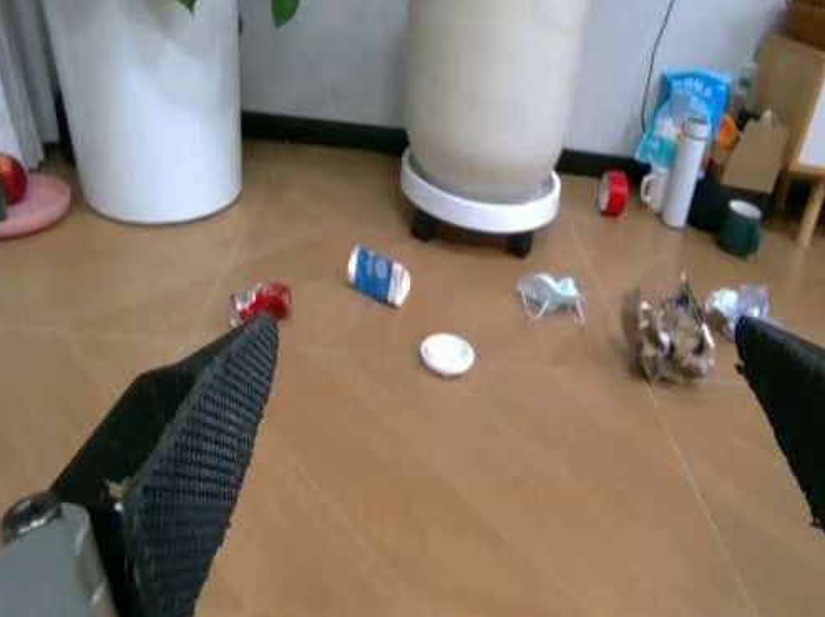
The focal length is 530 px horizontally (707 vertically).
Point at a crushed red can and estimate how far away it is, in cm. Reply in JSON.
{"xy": [273, 296], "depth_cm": 96.3}
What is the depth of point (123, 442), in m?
0.071
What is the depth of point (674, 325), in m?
1.055
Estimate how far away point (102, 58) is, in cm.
103.6
